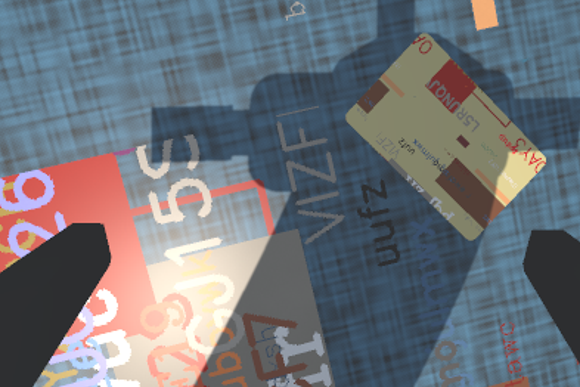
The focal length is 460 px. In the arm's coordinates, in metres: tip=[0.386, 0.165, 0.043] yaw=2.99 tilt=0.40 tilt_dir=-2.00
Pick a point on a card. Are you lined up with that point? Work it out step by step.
Card: at (446, 136)
Where the gripper would land: (293, 201)
Offset right in the image ≈ 0.070 m
Offset up in the image ≈ 0.030 m
Image right, in the arm's axes = (cos(yaw), sin(yaw)) = (cos(2.99), sin(2.99)) = (-0.989, 0.151)
Image up, in the arm's axes = (-sin(yaw), cos(yaw)) = (-0.151, -0.989)
Move = offset right · image right + offset up · image up = 0.070 · (-0.989, 0.151) + 0.030 · (-0.151, -0.989) = (-0.074, -0.019) m
New position = tip + move = (0.386, 0.165) + (-0.074, -0.019) = (0.312, 0.146) m
Length of the move = √((-0.074)² + (-0.019)²) = 0.076 m
Lined up (within 0.02 m)? 0.076 ≥ 0.02, so no
